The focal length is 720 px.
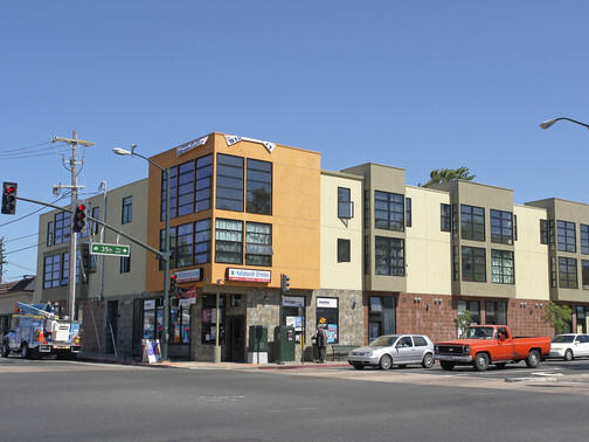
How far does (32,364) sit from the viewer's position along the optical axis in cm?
3124

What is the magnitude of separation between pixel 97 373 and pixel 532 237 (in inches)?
1299

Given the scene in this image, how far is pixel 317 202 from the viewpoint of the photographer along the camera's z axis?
3826cm

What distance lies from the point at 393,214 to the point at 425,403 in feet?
86.1

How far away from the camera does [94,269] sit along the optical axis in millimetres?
46461

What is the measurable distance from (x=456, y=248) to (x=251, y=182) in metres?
14.8

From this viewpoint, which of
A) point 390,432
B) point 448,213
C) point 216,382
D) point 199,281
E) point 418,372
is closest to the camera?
point 390,432

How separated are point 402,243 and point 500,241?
8.57 meters

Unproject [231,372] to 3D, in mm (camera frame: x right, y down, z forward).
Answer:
(-2360, 5727, 27250)

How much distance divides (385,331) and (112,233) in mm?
17715

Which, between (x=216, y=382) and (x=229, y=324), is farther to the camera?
(x=229, y=324)

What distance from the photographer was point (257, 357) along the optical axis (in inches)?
1360

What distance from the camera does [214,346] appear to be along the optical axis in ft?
115

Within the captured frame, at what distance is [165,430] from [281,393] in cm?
666

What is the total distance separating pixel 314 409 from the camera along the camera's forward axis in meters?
13.9

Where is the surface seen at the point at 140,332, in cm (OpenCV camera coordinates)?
(-874, 635, 4122)

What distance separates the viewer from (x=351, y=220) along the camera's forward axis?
39.5 meters

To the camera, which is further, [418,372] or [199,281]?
[199,281]

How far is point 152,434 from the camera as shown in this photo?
10.7 m

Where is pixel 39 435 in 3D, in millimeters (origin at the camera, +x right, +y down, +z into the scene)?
(-3736, 3141, 10668)

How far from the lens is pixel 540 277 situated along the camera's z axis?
48.2 metres

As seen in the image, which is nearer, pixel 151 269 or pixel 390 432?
pixel 390 432

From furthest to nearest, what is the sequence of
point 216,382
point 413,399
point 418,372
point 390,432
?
point 418,372 → point 216,382 → point 413,399 → point 390,432
